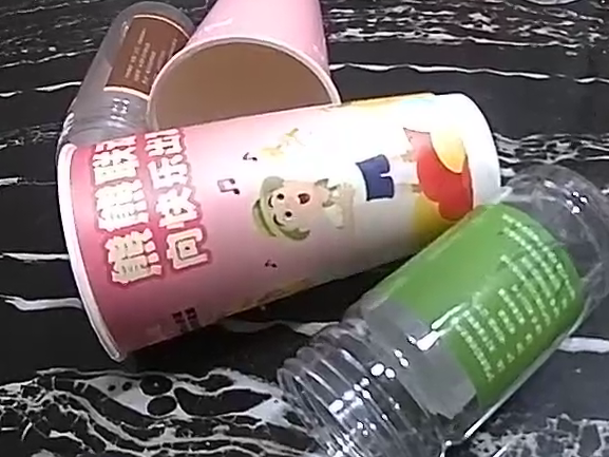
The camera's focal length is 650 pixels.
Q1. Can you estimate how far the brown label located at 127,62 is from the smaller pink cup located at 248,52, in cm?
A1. approximately 8.5 cm

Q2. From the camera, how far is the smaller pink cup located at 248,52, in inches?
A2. approximately 10.5 in

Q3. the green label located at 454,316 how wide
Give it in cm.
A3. approximately 5.3 cm

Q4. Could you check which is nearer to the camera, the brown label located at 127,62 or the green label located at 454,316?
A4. the green label

